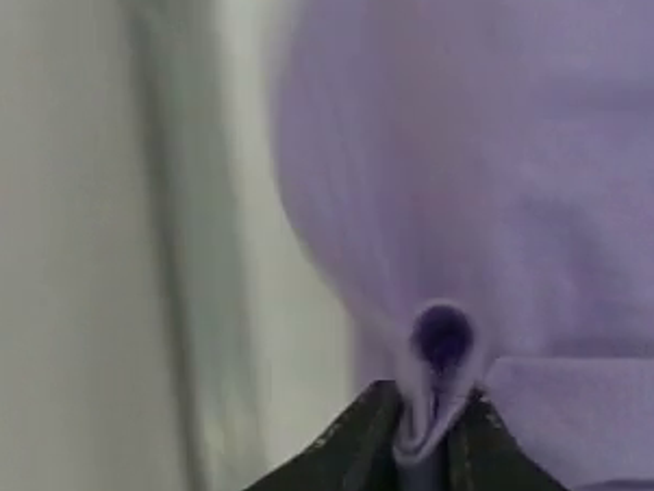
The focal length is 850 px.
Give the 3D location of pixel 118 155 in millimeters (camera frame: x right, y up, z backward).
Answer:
(-131, 56, -570)

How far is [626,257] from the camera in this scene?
263 mm

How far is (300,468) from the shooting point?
102 millimetres

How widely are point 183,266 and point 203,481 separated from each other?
0.391 feet

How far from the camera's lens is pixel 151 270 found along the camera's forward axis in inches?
21.39

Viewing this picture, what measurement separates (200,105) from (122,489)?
8.58 inches

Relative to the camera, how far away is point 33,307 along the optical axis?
1.535 ft

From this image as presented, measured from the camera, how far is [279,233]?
453mm

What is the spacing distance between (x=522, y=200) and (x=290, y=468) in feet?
0.61

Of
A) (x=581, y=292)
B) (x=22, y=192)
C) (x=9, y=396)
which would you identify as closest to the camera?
(x=581, y=292)

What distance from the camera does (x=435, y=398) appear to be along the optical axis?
0.13m

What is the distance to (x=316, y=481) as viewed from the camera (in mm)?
97

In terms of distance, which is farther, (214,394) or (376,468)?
(214,394)

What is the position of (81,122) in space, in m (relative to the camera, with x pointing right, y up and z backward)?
(-0.148, 0.074, -0.552)

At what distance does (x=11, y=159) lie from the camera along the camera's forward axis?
1.605 ft

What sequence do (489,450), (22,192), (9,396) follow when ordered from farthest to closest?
1. (22,192)
2. (9,396)
3. (489,450)

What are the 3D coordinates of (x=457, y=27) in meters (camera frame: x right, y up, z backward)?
(0.045, 0.075, -0.294)

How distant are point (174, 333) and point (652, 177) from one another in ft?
1.01

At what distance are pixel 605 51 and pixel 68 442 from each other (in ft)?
1.09

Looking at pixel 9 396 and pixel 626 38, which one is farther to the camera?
pixel 9 396

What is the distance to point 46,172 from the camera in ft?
1.67

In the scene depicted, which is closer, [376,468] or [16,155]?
[376,468]

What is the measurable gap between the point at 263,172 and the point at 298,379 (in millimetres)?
113
